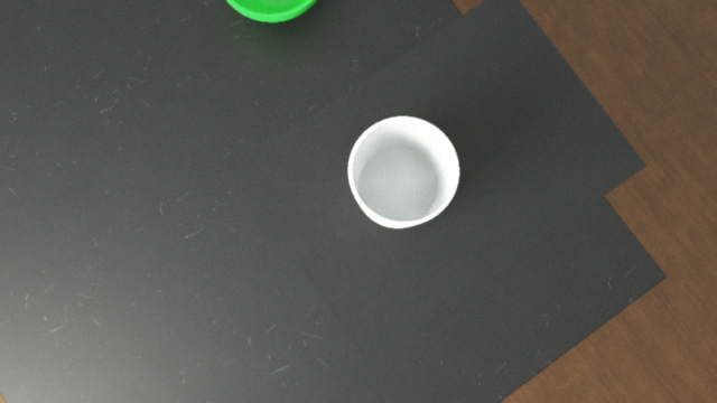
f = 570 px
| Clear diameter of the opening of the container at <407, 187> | 112 mm |
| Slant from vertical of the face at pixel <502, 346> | 90 deg |
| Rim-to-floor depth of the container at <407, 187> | 106 mm |
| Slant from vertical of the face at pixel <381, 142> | 4 deg |
